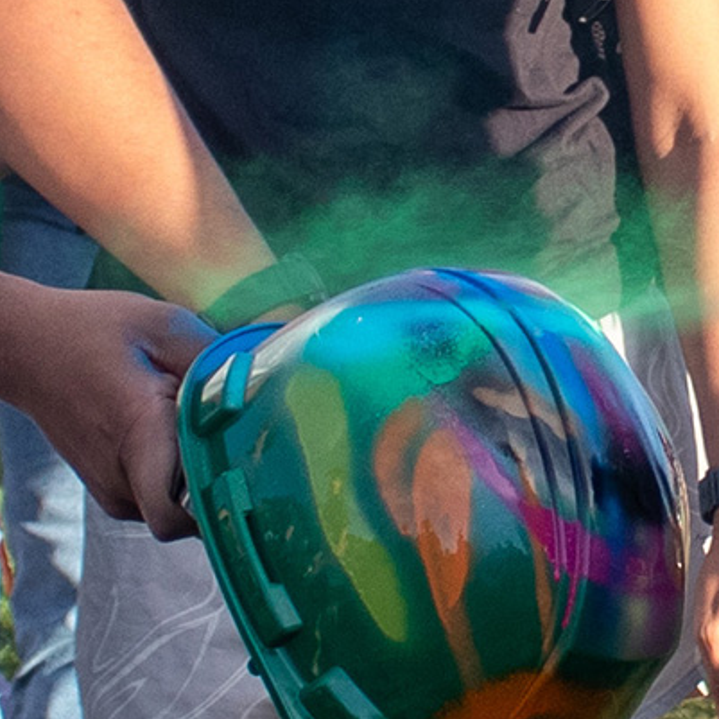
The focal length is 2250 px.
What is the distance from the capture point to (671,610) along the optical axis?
4.86ft

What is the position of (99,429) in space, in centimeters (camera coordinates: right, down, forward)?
(-17, 5, 145)

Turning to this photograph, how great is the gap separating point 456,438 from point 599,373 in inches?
5.9

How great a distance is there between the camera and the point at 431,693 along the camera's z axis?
1.38 metres

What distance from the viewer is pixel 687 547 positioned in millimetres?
1548

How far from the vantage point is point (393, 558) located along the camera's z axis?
135 centimetres

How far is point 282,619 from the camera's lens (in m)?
1.39

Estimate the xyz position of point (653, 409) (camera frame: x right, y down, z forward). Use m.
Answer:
(0.20, 0.03, 1.56)

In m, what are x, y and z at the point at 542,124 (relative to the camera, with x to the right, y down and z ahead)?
(0.18, -0.23, 2.23)

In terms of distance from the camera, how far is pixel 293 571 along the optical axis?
1379 millimetres

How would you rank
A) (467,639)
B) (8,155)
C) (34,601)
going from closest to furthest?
(467,639), (8,155), (34,601)

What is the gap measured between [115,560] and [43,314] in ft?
2.89

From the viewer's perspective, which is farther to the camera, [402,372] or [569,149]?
[569,149]

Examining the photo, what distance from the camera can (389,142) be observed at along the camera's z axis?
7.26 feet

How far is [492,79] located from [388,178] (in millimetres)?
140

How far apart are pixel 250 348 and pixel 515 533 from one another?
212 mm

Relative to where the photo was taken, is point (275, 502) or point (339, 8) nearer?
point (275, 502)

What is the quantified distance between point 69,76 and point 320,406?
802 mm

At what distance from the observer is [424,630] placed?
136 centimetres

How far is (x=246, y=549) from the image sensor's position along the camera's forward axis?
1393mm

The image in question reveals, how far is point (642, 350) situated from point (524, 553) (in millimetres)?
957

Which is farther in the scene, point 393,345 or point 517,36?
point 517,36

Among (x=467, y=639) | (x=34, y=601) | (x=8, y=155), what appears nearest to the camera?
(x=467, y=639)
